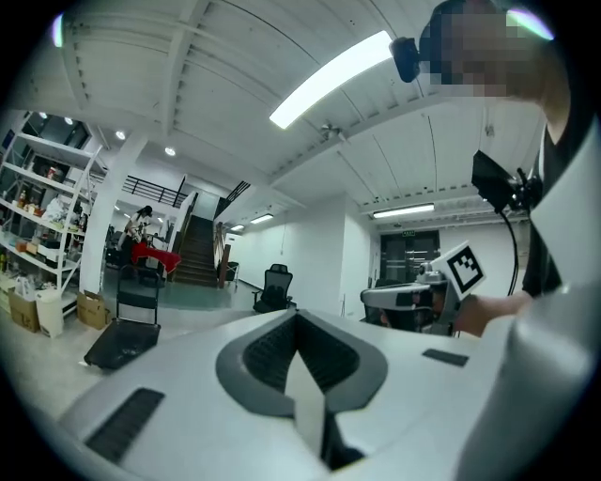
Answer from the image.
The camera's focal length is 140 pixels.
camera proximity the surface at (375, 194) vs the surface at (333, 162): surface at (333, 162)
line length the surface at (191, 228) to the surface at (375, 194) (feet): 22
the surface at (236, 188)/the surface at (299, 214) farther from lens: surface at (236, 188)
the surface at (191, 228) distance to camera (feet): 17
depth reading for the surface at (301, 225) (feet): 12
